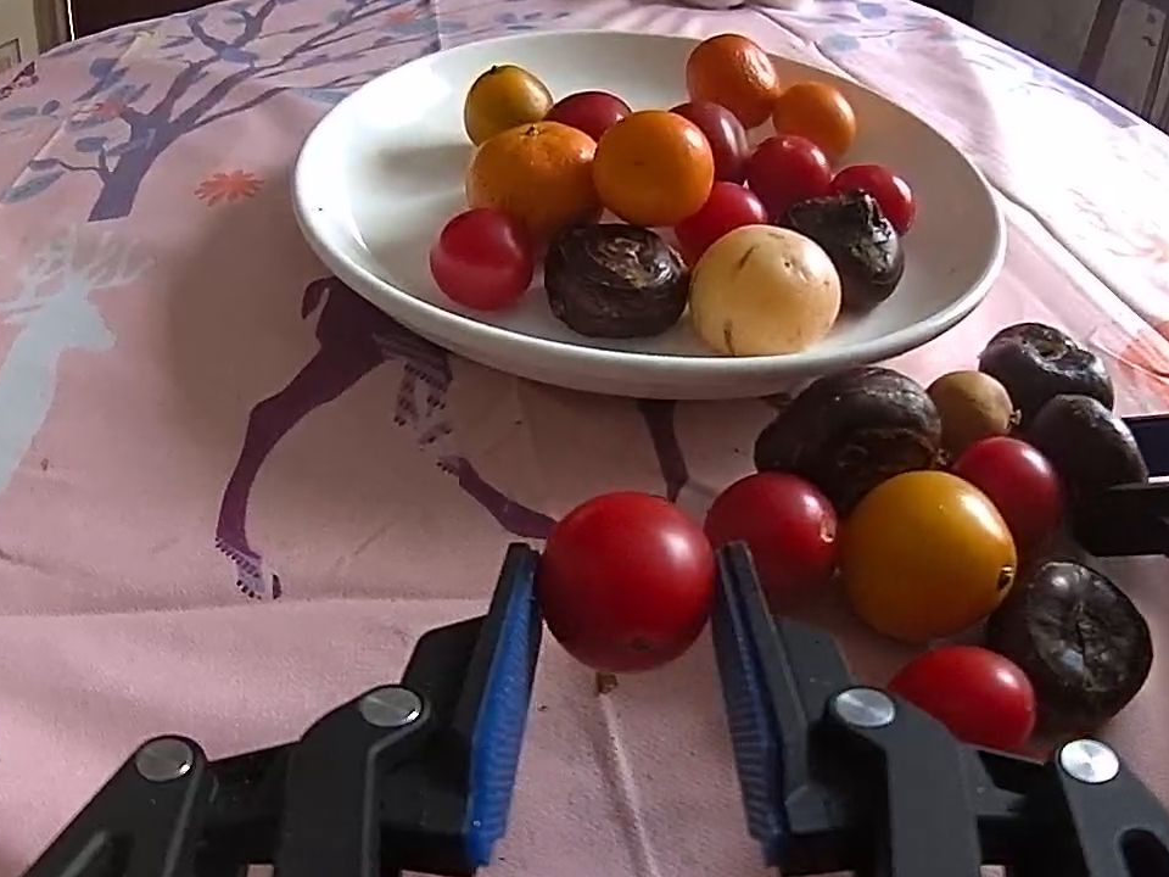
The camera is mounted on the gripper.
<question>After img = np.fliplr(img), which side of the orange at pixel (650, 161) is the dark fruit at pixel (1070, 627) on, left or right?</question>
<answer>left</answer>
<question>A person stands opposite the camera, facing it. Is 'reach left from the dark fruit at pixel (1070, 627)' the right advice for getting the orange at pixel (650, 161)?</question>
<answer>no</answer>
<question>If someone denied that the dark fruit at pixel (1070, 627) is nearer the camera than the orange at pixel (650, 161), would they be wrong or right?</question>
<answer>wrong</answer>
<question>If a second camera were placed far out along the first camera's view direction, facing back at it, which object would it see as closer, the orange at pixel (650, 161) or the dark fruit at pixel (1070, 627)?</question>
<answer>the orange</answer>
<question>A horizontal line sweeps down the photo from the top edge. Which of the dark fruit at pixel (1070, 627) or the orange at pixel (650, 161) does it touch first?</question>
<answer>the orange</answer>
